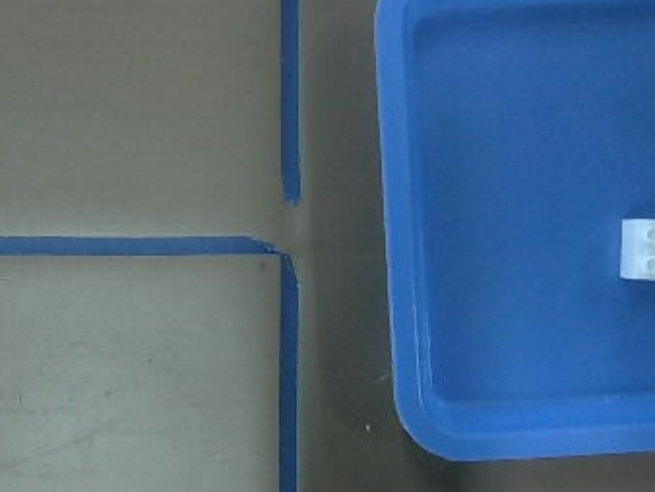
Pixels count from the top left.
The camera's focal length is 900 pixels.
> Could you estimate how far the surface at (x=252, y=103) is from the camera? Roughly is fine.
approx. 50 centimetres
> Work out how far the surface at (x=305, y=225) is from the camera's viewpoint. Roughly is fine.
approx. 50 centimetres
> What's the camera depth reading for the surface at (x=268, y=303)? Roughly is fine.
approx. 50 centimetres
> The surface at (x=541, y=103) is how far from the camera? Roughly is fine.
approx. 51 centimetres
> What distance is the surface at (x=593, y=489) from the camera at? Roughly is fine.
approx. 52 centimetres
